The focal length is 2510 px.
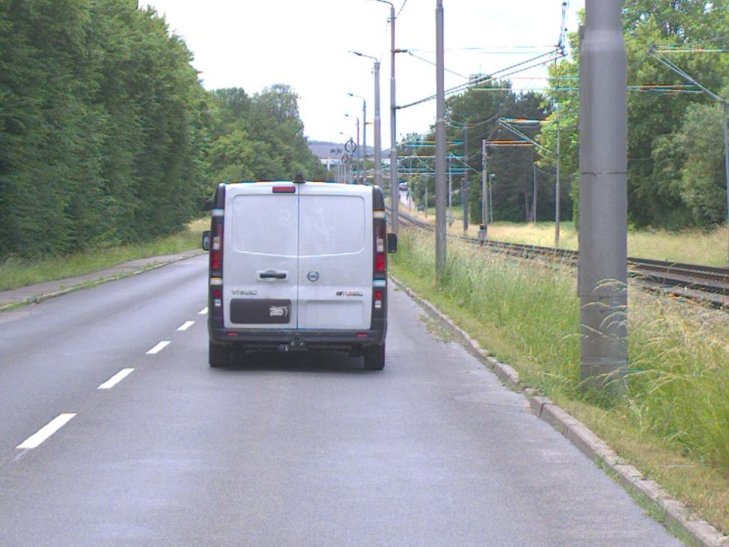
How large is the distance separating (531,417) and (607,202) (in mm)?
2370

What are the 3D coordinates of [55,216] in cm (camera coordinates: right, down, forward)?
(-891, -163, 7222)

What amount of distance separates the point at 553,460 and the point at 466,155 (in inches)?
1421

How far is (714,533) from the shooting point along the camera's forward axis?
1203 centimetres

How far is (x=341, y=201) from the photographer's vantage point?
2490cm

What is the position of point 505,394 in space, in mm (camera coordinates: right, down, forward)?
(1304, 1110, 23091)

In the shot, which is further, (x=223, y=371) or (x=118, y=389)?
(x=223, y=371)

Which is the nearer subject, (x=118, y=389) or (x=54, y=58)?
(x=118, y=389)

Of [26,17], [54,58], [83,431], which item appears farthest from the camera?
[54,58]

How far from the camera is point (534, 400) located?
22338 mm

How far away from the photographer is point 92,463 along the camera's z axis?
52.1ft

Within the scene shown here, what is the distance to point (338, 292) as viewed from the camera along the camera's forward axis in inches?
977

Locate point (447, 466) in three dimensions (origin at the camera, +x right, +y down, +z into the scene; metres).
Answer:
(0.53, 1.23, 16.11)

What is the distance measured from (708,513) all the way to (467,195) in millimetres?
39909

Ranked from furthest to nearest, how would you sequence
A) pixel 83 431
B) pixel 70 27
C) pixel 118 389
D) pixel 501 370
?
1. pixel 70 27
2. pixel 501 370
3. pixel 118 389
4. pixel 83 431

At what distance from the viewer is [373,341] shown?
79.9ft

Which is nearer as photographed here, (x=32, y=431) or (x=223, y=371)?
(x=32, y=431)

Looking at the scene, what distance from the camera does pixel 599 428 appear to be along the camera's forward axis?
18.4 m

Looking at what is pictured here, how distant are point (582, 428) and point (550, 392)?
4066 mm

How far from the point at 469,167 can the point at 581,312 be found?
25361 mm

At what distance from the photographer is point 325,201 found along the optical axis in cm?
2488

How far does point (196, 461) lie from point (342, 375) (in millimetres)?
9572

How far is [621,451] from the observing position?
644 inches
